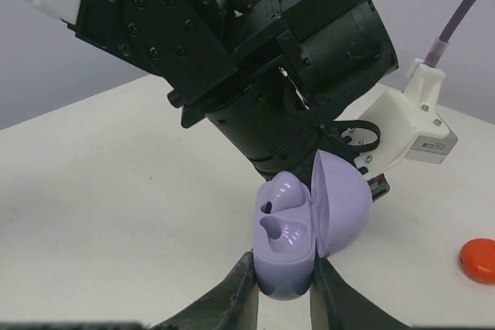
Input: What's the actual width across the lavender charging case, in inches? Roughly is fine. Answer in JSON.
Output: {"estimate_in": 2}
Input: Range to the lavender charging case, in inches? Roughly is fine. Answer in JSON.
Output: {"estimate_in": 5}
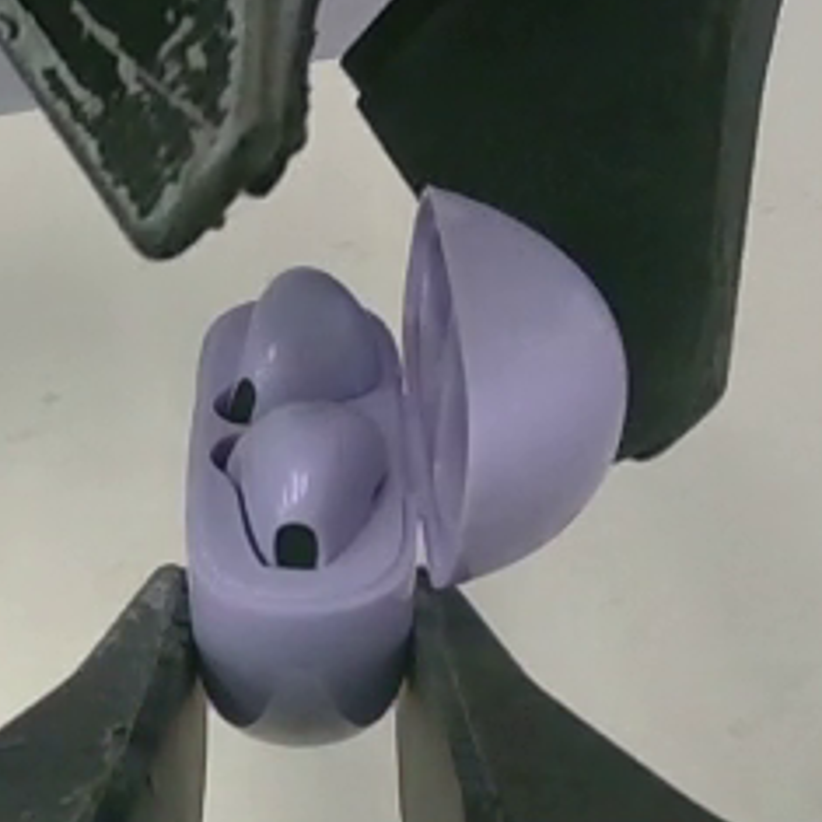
Input: Range to the lavender charging case, in inches? Roughly is fine. Answer in JSON.
Output: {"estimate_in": 5}
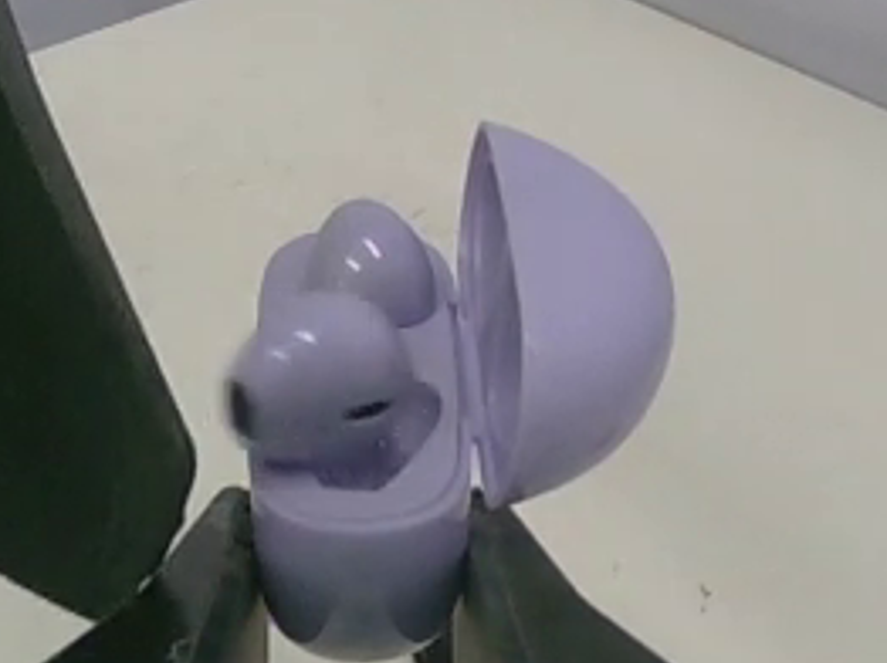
Input: Range to the lavender charging case, in inches? Roughly is fine. Answer in JSON.
Output: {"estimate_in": 4}
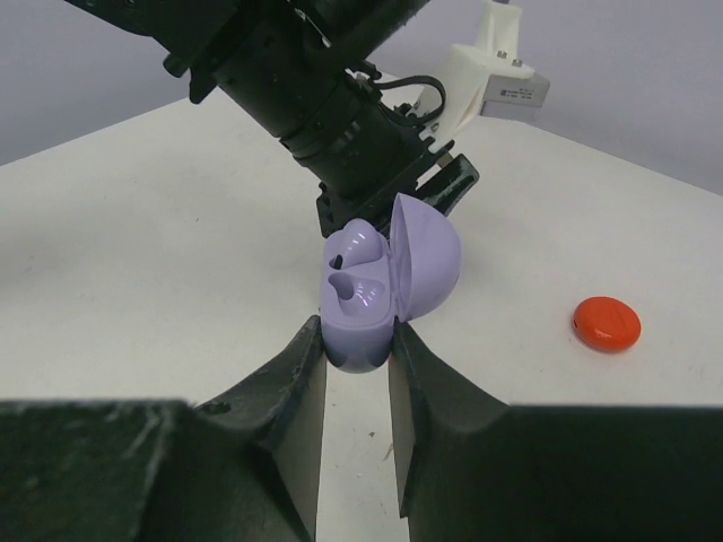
Input: Range to the lavender charging case, in inches? Roughly is fine. Answer in JSON.
Output: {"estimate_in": 5}
